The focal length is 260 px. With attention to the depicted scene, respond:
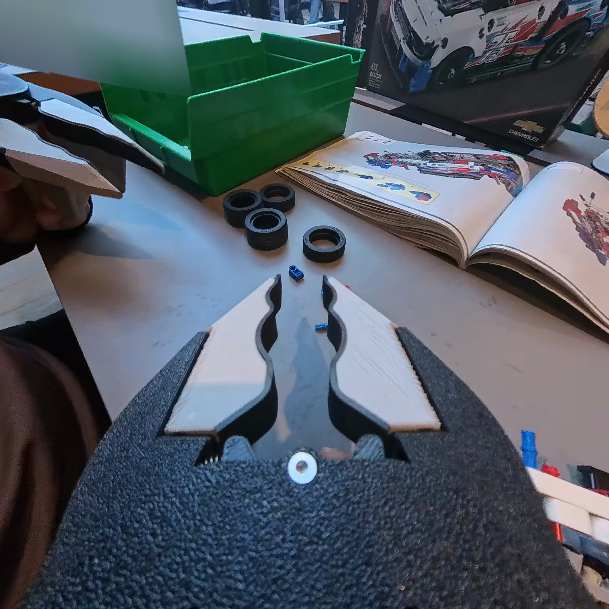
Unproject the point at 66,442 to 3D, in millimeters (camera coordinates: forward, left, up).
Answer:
(214, 199, -115)

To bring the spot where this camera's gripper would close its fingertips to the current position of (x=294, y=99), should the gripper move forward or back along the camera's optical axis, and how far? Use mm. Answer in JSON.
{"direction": "forward", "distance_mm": 163}

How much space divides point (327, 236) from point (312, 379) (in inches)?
6.00

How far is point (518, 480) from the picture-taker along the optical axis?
5.4cm

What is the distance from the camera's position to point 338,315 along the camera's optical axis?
0.338 ft

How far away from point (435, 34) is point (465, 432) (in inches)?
25.38

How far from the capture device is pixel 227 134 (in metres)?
0.280

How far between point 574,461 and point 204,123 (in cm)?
39.0

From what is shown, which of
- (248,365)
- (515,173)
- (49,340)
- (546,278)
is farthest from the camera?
(49,340)

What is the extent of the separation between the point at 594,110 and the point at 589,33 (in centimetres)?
11.0

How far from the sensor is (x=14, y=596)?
0.148 m

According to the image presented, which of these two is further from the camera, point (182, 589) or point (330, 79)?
point (330, 79)

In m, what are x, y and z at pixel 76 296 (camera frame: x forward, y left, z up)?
(0.226, 0.201, 0.007)

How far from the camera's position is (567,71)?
0.344m

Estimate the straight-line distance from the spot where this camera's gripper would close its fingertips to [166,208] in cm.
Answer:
24.5

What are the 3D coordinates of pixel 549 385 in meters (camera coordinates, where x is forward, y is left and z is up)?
(0.180, -0.173, -0.057)

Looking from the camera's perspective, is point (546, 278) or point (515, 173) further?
point (515, 173)

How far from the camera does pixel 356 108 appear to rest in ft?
1.678

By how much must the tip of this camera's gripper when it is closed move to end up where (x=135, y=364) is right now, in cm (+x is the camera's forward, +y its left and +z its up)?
(3.6, 12.4, -5.8)

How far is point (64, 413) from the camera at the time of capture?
227 mm

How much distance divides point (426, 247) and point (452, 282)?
0.150ft

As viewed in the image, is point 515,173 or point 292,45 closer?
point 515,173

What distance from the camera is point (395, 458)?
64 millimetres

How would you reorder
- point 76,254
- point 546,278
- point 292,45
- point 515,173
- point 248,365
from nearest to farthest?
point 248,365
point 546,278
point 76,254
point 515,173
point 292,45

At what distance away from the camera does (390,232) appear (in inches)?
10.97

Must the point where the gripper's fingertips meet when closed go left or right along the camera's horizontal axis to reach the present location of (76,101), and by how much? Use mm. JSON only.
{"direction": "left", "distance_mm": 191}

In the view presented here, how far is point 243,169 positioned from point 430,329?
28.9 cm
